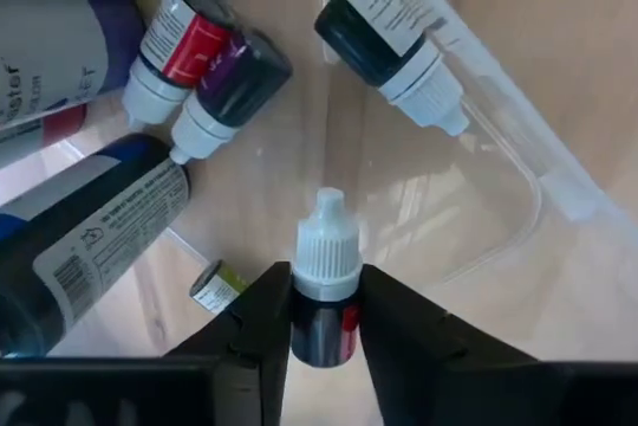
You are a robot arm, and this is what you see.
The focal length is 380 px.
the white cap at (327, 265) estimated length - 2.6 cm.
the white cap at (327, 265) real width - 1.4 cm.
